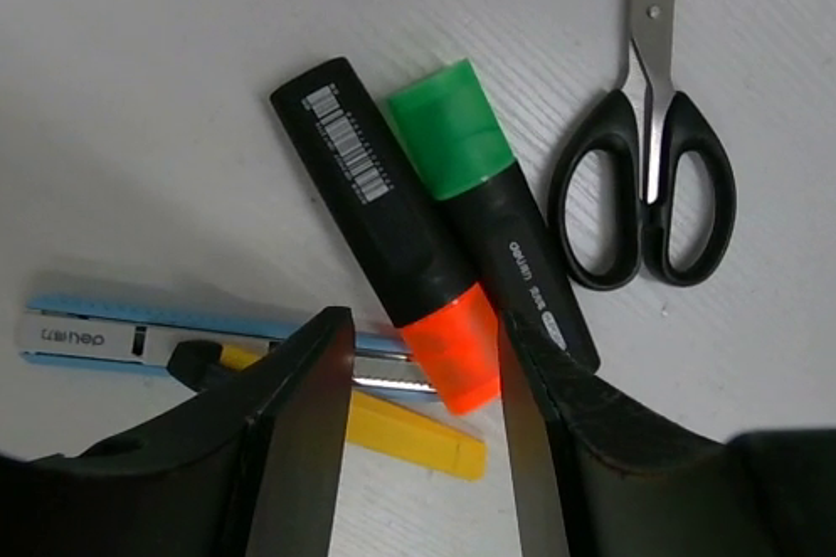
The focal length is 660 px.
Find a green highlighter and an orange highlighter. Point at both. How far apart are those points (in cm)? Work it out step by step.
Green highlighter: at (446, 123), depth ≈ 17.9 cm
Orange highlighter: at (419, 273), depth ≈ 18.2 cm
Difference across the image ≈ 4.1 cm
Depth difference = 18.2 - 17.9 = 0.3 cm
Total distance = √(difference across the image² + depth difference²) = √(4.1² + 0.3²) = 4.1 cm
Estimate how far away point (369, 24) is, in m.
0.18
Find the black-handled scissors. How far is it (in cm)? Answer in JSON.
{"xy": [677, 130], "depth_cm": 20.4}
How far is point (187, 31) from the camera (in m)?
0.17
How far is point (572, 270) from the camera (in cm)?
20.2
